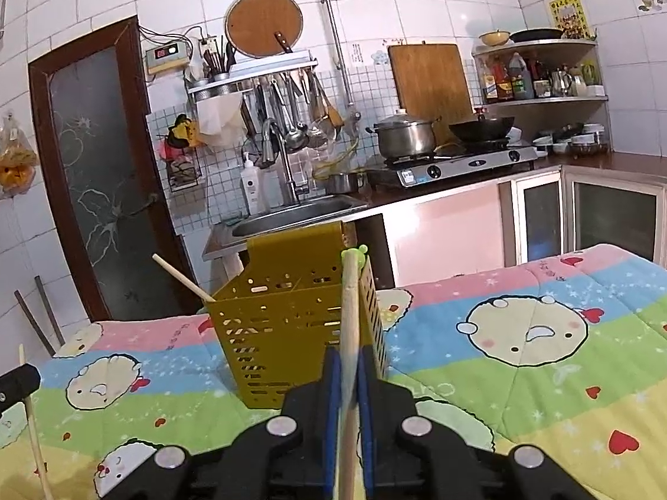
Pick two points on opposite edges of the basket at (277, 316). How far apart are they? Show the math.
True size ≈ 18.7 cm
Edges: (265, 407), (281, 231)
Size in pixels = √((281 - 265)² + (407 - 231)²) = 177 px
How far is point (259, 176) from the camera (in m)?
1.58
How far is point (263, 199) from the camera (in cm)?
162.4
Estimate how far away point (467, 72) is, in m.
1.79
